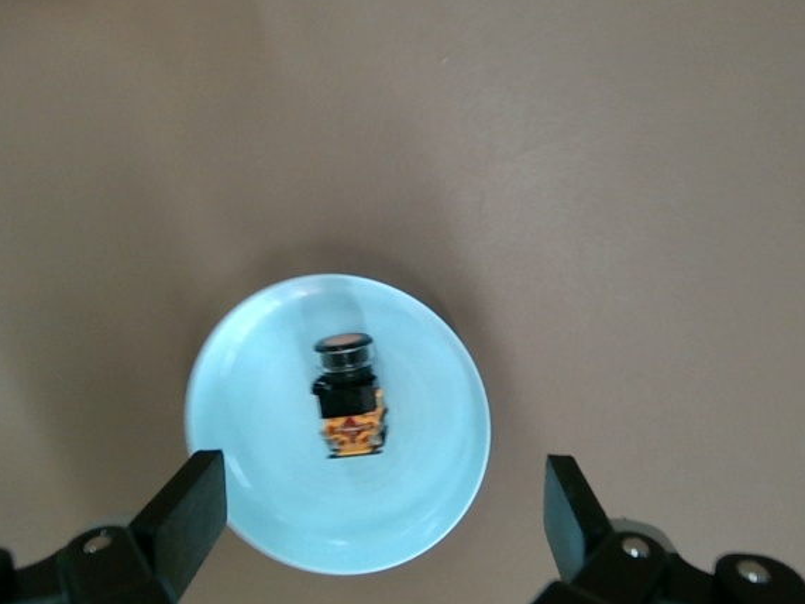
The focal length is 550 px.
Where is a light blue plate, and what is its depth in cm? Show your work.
Position in the image: (355, 514)
Opposite edges: (269, 288), (412, 558)
Size in pixels = √((412 − 269)² + (558 − 288)²) = 306 px
Physical size ≈ 18.4 cm
Depth = focal length × physical size / size in pixels = 550 × 18.4 / 306 = 33.1 cm
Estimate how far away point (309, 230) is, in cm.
33.6
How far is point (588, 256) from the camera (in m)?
0.325
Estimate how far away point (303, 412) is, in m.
0.339
